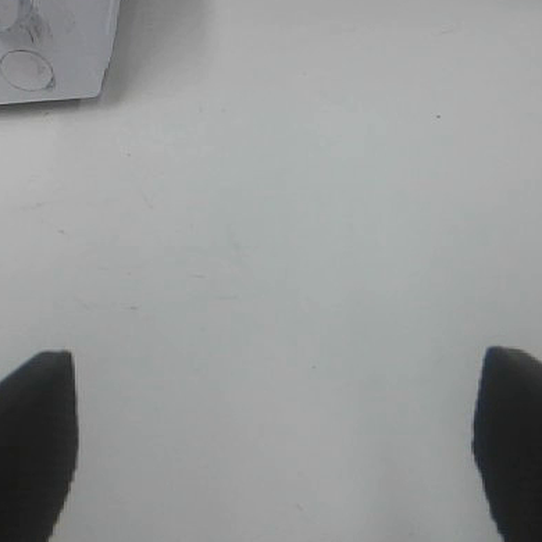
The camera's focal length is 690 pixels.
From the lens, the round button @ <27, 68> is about 49.6 cm away.
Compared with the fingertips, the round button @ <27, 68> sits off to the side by 16.8 cm left.
